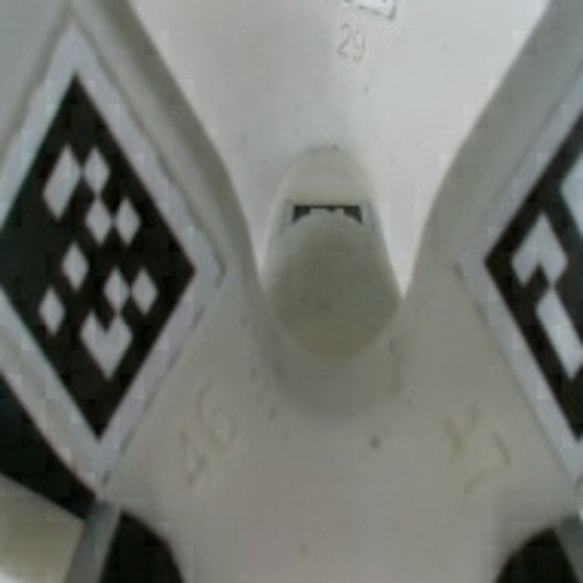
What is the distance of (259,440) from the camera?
0.068 meters

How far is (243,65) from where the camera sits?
0.552ft

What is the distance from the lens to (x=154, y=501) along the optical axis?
7.1cm

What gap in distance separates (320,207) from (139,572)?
0.269ft

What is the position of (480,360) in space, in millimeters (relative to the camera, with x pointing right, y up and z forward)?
(24, -5, 62)

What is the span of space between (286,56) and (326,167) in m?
0.028

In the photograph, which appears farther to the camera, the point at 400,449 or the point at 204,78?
the point at 204,78

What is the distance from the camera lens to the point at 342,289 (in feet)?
0.316

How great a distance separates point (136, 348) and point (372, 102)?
123 mm

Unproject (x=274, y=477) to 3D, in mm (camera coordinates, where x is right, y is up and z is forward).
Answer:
(-2, -15, 70)

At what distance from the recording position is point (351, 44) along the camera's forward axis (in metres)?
0.165

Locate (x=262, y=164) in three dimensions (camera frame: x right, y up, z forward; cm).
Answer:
(-1.1, 2.6, 17.4)

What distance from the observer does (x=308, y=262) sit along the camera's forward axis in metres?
0.106

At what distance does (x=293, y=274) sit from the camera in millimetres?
104

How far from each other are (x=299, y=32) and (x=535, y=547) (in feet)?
0.405

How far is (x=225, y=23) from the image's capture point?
166mm

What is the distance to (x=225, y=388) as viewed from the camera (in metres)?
0.066

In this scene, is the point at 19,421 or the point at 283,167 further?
the point at 19,421

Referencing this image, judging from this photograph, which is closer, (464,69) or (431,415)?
(431,415)

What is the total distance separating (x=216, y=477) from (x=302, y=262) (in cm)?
4.4

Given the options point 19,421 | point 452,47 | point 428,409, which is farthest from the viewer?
point 19,421

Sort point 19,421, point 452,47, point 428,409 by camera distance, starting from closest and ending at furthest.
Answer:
1. point 428,409
2. point 452,47
3. point 19,421

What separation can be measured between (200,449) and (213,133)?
0.376ft
